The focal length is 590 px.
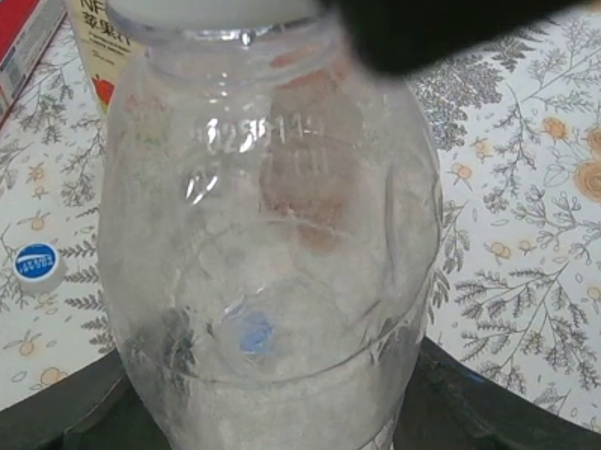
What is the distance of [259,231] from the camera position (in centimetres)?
7.7

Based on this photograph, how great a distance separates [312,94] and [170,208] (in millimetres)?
23

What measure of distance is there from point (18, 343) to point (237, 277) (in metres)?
0.33

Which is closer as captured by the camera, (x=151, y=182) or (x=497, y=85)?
(x=151, y=182)

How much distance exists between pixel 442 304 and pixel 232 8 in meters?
0.34

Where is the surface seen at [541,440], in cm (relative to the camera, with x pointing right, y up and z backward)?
(3.0, -2.7, -7.2)

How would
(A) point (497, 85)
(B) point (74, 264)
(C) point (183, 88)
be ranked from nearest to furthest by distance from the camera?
(C) point (183, 88) < (B) point (74, 264) < (A) point (497, 85)

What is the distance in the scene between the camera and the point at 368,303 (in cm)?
8.3

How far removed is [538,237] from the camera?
41.9 centimetres

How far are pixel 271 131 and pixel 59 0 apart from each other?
47.6 cm

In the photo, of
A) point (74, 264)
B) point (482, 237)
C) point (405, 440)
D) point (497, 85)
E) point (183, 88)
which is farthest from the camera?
point (497, 85)

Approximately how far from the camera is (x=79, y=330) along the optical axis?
0.36 meters

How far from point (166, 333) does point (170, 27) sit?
0.04m

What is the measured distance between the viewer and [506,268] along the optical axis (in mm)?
404

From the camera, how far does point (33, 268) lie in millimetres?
362

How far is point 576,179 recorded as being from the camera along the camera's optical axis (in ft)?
1.47

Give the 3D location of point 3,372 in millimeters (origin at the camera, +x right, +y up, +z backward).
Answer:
(-176, -88, -342)

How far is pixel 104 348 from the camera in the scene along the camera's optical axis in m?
0.35

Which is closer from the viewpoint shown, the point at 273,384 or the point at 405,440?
the point at 273,384

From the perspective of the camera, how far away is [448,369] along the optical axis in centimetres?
10.3

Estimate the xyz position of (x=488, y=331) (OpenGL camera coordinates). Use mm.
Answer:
(121, -69, -378)

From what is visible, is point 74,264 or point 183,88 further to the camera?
point 74,264
